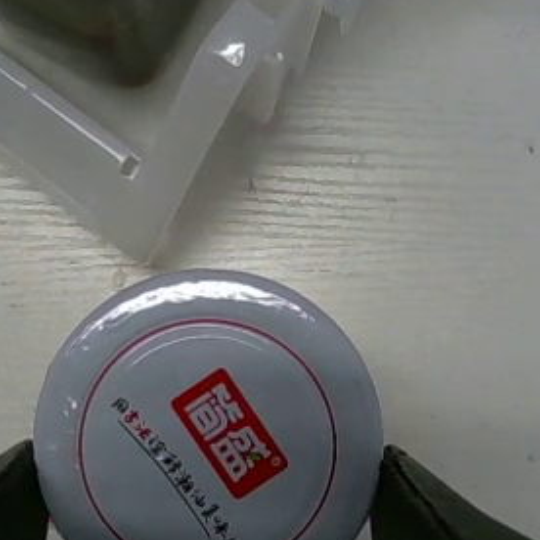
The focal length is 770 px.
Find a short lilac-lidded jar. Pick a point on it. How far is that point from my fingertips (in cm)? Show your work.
Where the fingertips would meet: pixel (210, 463), depth ≈ 14.9 cm
Short lilac-lidded jar: pixel (206, 441), depth ≈ 13.1 cm
Ahead = object depth − fingertip depth = 13.1 − 14.9 = -1.8 cm
Right of the fingertips ≈ 0.0 cm
Down from the fingertips ≈ -0.6 cm
Total distance = √(ahead² + right² + down²) = √((-1.8)² + 0.0² + (-0.6)²) = 1.9 cm
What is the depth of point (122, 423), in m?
0.131
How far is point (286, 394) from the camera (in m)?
0.130
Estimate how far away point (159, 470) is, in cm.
13.1
